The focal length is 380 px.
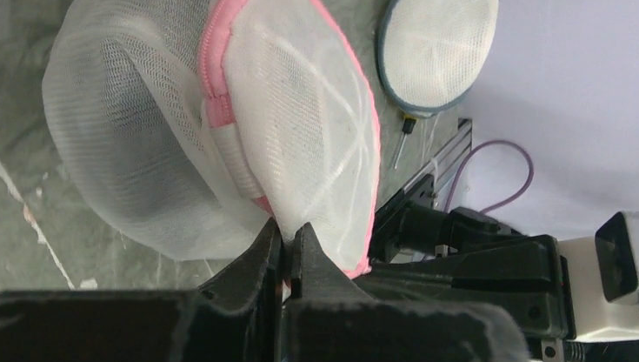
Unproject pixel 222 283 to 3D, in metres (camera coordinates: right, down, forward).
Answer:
(-0.022, 0.023, 0.082)

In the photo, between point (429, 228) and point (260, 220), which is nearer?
point (260, 220)

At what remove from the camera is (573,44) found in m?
0.551

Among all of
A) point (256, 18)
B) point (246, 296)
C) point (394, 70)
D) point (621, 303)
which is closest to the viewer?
point (246, 296)

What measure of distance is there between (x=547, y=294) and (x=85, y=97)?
245 mm

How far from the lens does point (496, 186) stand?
2.394ft

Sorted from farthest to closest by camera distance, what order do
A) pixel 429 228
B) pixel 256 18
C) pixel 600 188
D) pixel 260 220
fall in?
pixel 600 188 → pixel 429 228 → pixel 260 220 → pixel 256 18

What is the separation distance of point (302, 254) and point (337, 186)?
54mm

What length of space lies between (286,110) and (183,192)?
60mm

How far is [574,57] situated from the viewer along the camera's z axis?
0.557m

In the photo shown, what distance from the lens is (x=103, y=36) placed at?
0.120 m

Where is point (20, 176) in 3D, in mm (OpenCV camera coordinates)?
(-146, -2, 177)

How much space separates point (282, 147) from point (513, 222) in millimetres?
732

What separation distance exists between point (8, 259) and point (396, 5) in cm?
37.0

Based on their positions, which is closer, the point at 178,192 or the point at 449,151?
the point at 178,192

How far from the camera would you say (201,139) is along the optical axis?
5.24 inches

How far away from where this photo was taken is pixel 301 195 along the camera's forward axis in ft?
0.441

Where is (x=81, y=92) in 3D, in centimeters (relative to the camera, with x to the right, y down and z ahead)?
(-8.5, -3.1, 13.0)

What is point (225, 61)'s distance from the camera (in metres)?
0.115

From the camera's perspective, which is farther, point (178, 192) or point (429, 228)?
point (429, 228)

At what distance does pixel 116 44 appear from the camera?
121mm

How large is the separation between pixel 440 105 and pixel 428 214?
140mm

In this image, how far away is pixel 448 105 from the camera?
46.2 centimetres
